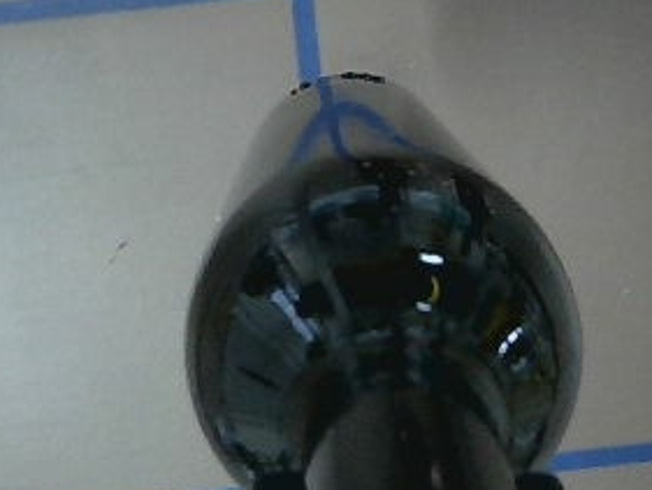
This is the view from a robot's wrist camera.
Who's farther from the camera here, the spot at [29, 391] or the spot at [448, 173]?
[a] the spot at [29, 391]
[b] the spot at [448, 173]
a
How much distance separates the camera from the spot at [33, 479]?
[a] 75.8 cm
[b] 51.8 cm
b
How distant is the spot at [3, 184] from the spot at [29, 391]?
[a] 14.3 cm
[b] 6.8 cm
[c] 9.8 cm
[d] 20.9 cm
c
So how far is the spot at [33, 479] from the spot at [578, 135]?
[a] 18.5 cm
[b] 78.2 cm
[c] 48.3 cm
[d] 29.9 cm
d
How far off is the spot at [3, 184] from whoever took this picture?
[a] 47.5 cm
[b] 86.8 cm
a
